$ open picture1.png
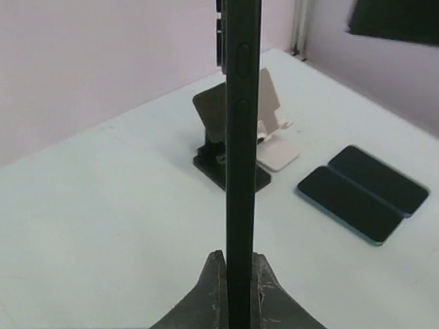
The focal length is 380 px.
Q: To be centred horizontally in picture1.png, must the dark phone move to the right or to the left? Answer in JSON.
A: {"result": "left"}
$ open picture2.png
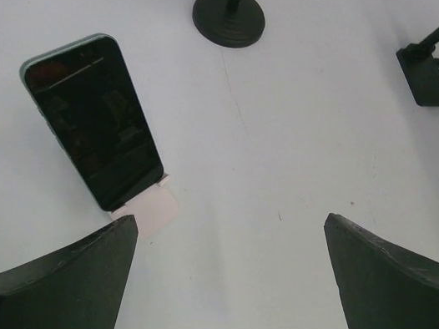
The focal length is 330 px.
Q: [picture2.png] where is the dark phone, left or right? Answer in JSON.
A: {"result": "left"}
